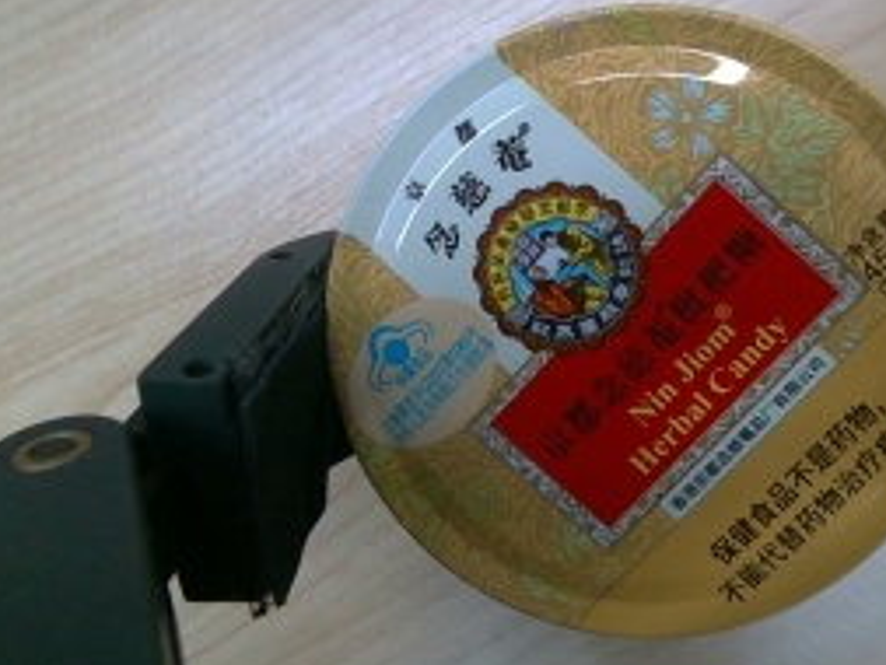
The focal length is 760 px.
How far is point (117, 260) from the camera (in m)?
0.127
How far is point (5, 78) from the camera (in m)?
0.124
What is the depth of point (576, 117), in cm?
7.0
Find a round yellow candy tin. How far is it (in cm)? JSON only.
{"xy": [653, 309], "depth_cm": 7.2}
